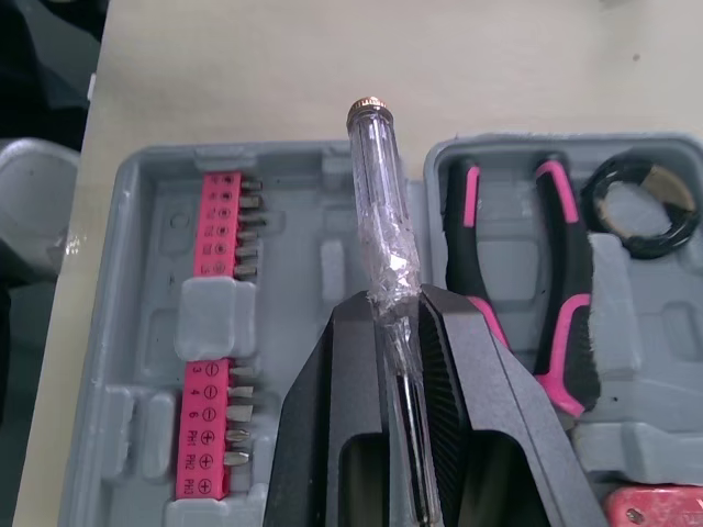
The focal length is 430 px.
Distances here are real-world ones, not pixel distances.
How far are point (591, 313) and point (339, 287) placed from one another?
0.094 meters

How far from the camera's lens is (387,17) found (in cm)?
22.6

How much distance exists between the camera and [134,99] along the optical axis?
0.212 meters

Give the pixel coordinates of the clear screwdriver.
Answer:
[379, 210]

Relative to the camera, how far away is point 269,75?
0.214 metres

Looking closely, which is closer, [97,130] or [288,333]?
[288,333]

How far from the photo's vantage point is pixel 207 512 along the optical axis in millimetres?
139

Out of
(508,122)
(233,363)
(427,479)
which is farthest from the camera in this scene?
(508,122)

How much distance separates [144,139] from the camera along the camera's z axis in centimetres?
20.3

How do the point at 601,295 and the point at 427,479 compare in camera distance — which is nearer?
the point at 427,479

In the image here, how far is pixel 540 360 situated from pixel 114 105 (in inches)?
8.82

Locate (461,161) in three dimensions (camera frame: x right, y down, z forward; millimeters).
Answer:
(44, -42, 178)

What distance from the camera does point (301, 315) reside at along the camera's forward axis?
16.5cm

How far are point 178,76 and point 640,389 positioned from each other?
0.246m

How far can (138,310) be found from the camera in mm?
168

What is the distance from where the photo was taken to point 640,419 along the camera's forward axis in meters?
0.150

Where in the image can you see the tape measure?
[650, 511]

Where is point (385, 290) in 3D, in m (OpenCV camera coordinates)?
(0.006, 0.006, 0.090)

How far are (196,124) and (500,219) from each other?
0.147 metres
